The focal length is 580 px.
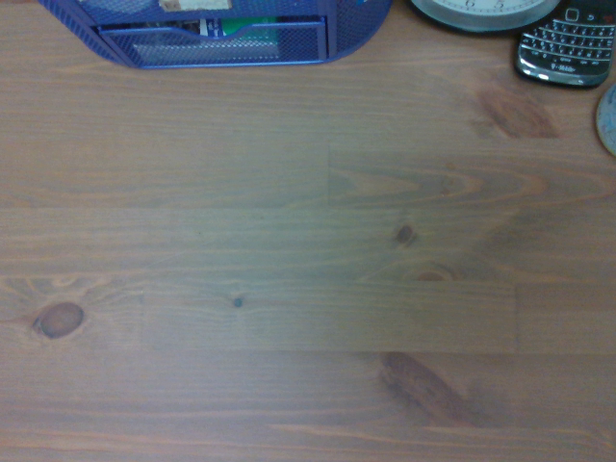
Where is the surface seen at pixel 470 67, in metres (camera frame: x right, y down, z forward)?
(0.106, -0.104, 0.387)

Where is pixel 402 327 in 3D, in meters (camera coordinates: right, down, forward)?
(0.061, 0.066, 0.379)

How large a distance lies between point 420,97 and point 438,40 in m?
0.040

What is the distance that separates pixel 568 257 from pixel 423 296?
9.6cm

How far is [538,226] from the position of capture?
38.0 centimetres

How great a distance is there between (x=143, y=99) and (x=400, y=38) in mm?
176

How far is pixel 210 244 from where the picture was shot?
38.7cm

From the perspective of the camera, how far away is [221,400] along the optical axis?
1.246 feet

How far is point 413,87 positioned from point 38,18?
0.844 feet

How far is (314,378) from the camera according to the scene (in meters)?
0.379

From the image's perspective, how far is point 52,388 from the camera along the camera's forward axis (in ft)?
1.263

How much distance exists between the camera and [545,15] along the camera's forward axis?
1.231ft

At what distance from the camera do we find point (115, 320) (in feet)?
1.267

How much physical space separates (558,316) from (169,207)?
0.262 m

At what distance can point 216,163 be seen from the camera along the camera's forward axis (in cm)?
39.0

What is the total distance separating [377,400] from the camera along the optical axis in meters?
0.376

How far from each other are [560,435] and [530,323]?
0.233 ft

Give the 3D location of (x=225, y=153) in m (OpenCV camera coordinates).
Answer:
(-0.056, -0.048, 0.390)
